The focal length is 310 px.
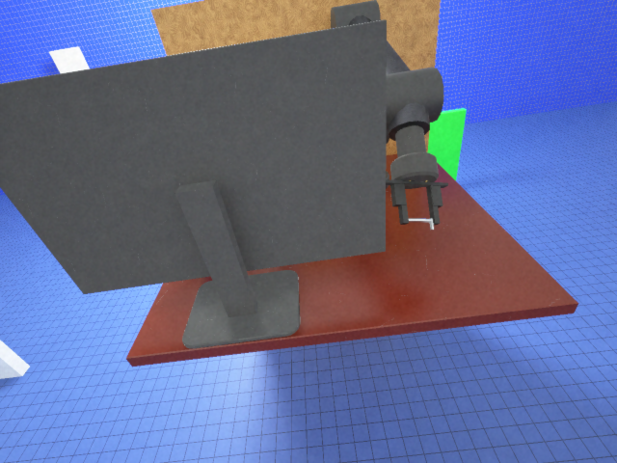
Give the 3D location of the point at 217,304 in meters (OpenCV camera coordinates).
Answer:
(-0.185, 0.148, 0.628)

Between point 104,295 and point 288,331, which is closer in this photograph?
point 288,331

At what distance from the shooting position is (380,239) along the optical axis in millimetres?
543

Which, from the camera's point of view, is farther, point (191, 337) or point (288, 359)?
point (288, 359)

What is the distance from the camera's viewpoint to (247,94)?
1.309 feet

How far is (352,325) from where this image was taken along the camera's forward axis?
553mm

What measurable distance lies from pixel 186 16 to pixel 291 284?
0.83 m

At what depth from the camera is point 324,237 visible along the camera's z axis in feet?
1.75

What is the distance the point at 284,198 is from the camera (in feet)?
1.60

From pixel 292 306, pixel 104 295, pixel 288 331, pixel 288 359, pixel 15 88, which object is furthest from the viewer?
pixel 104 295

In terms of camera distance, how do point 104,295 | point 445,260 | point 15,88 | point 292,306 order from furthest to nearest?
point 104,295 > point 445,260 > point 292,306 > point 15,88

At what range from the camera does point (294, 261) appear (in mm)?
561

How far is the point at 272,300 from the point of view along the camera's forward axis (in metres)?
0.62

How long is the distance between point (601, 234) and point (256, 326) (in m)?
2.21

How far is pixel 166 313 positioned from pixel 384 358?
3.416ft

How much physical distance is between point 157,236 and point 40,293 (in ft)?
7.42

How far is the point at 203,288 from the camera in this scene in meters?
0.67

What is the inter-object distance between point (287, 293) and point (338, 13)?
68.6 cm

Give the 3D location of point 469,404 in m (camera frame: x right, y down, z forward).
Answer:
(0.610, 0.654, 1.171)

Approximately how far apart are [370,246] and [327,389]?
3.202 ft

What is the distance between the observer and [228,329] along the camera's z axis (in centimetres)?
57.1

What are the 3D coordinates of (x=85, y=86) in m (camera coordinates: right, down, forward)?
(-0.276, -0.180, 0.384)

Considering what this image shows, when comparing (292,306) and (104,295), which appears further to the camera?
(104,295)
